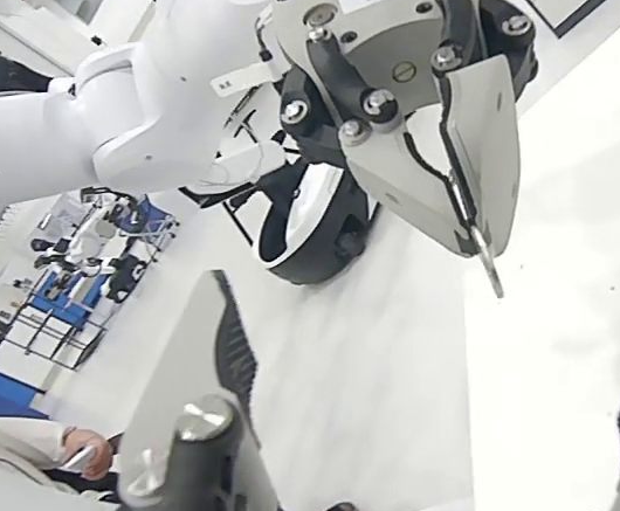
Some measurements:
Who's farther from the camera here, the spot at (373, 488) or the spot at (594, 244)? spot at (373, 488)
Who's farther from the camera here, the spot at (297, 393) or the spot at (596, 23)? spot at (297, 393)
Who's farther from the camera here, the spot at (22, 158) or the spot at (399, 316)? spot at (399, 316)
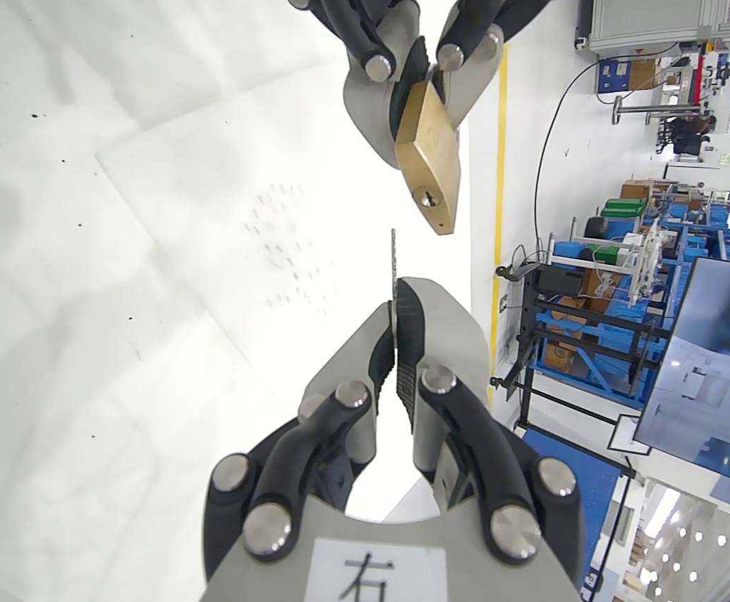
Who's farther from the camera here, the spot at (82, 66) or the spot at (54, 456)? spot at (54, 456)
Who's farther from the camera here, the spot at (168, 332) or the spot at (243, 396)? spot at (243, 396)
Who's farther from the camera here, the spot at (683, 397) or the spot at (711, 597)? spot at (711, 597)
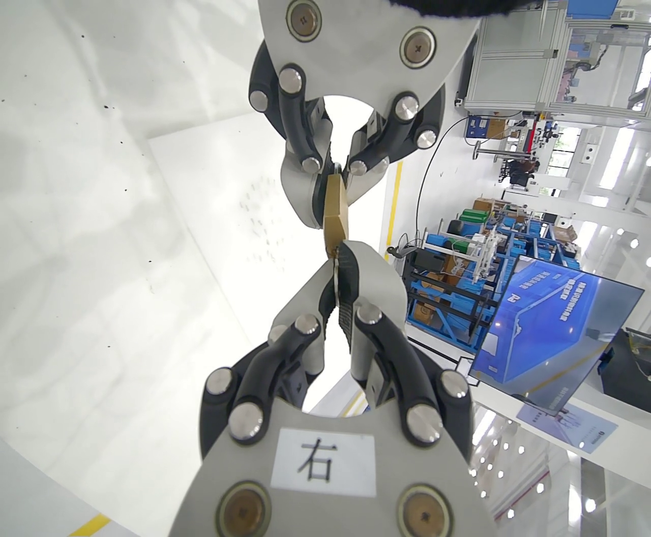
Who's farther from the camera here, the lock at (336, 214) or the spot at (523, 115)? spot at (523, 115)
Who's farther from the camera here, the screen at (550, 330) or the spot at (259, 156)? screen at (550, 330)
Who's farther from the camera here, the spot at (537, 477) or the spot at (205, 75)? spot at (537, 477)
